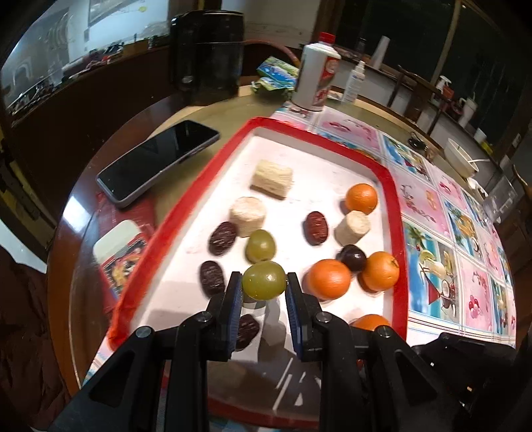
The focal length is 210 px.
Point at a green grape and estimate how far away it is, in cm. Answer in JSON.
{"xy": [265, 279], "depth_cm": 10.9}
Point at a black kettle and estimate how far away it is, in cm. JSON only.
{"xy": [198, 66], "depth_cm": 32.7}
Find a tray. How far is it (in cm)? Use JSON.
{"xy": [263, 387], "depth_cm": 10.9}
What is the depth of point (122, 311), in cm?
10.0
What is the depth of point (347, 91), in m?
0.50
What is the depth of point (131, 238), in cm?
16.5
